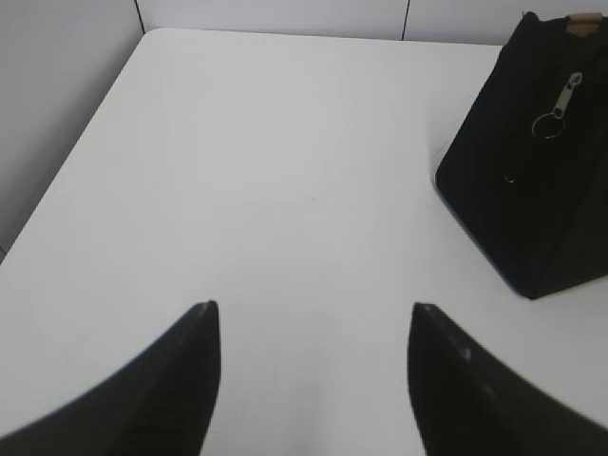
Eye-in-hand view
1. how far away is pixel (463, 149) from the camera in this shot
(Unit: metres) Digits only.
0.425
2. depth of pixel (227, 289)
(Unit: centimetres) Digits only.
38.8
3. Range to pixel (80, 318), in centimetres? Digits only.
36.6
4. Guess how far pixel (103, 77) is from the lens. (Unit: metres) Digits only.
0.626
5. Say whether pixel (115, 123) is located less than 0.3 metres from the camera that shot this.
Nope
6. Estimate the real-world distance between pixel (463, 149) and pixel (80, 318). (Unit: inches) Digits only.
13.9
